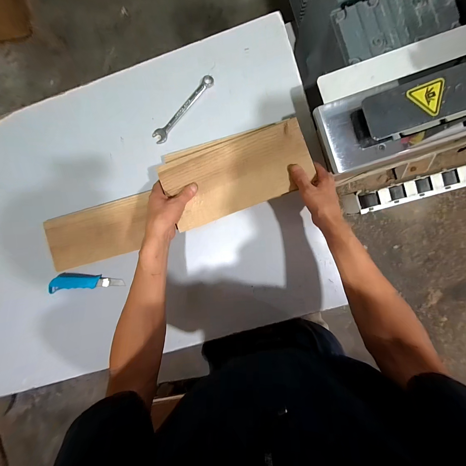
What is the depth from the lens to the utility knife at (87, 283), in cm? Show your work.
Edge pixels: (48, 289), (123, 281)
Actual size across the view ≈ 19.2 cm
Size in the image = √((123 - 48)² + (289 - 281)²) = 75 px
Focal length ≈ 220 px
Distance from the camera = focal length × actual size / size in the image = 220 × 19.2 / 75 = 56.3 cm
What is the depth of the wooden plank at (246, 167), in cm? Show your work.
Edge pixels: (167, 196), (306, 144)
Actual size across the view ≈ 30.2 cm
Size in the image = √((306 - 167)² + (196 - 144)²) = 148 px
Distance from the camera = focal length × actual size / size in the image = 220 × 30.2 / 148 = 44.9 cm
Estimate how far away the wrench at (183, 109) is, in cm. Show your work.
Edge pixels: (213, 79), (156, 142)
Actual size across the view ≈ 20.3 cm
Size in the image = √((213 - 156)² + (142 - 79)²) = 85 px
Distance from the camera = focal length × actual size / size in the image = 220 × 20.3 / 85 = 52.5 cm
